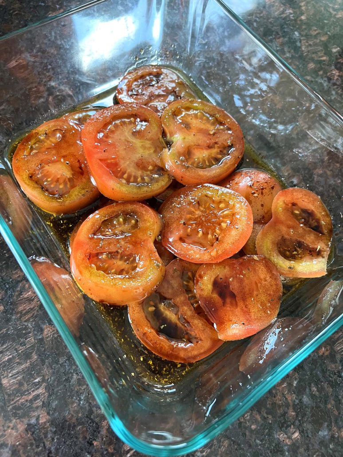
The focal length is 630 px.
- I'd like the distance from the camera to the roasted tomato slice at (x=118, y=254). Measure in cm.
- It's about 39.6 centimeters away.
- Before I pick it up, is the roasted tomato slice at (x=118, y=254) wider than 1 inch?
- Yes.
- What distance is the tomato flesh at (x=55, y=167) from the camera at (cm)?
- About 42.2 centimeters.
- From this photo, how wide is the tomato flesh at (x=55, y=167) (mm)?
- Something like 63 millimeters.
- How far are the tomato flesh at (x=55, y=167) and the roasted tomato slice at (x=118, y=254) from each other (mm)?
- Straight line: 77 millimeters.
